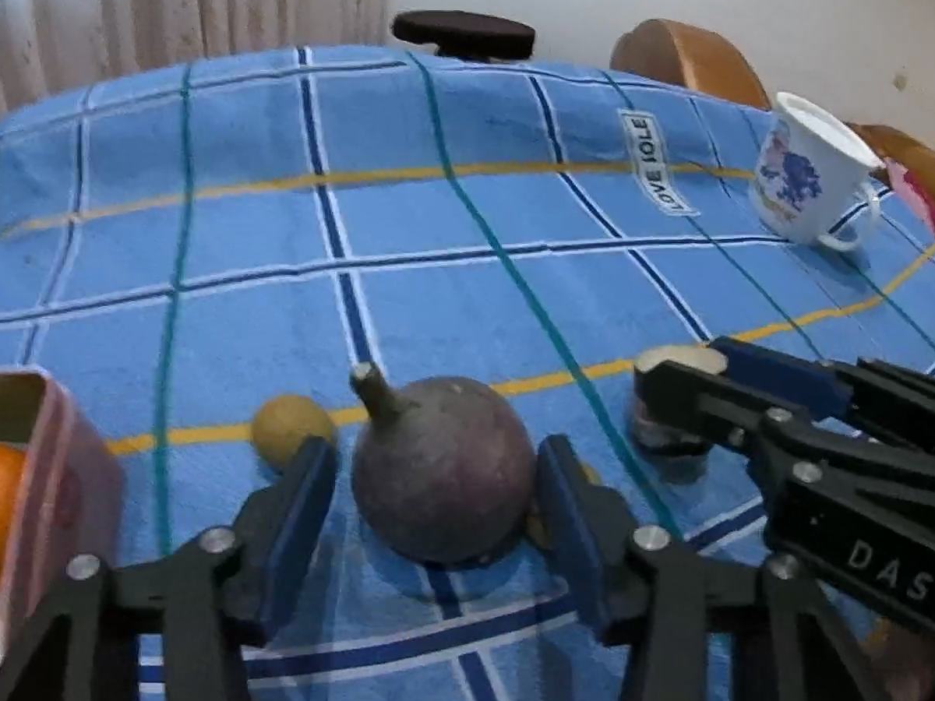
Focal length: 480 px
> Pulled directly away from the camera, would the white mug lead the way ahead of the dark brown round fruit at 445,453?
yes
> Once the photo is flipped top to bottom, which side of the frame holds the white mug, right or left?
right
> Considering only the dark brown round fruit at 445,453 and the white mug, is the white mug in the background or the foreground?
the background
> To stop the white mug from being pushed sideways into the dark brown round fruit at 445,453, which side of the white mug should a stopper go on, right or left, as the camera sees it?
left
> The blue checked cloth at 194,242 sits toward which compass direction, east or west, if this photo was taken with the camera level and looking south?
east
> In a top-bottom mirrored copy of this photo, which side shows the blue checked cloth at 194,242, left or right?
left
